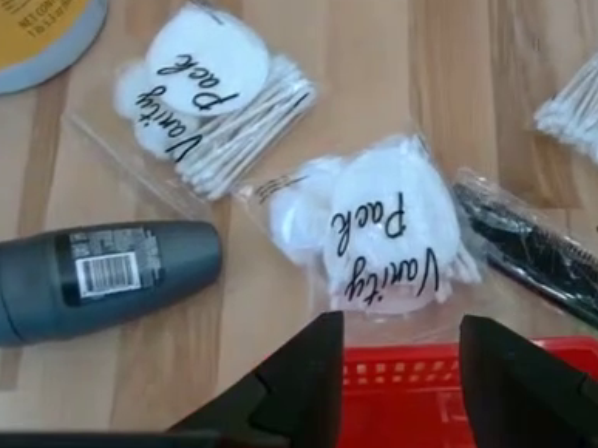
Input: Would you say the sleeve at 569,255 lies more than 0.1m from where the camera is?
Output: yes
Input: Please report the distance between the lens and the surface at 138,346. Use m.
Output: 0.234m
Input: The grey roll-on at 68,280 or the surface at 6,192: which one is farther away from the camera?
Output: the surface at 6,192
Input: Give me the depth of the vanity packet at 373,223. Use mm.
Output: 206mm
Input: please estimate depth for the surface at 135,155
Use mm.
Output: 260mm
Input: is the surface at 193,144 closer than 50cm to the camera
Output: yes
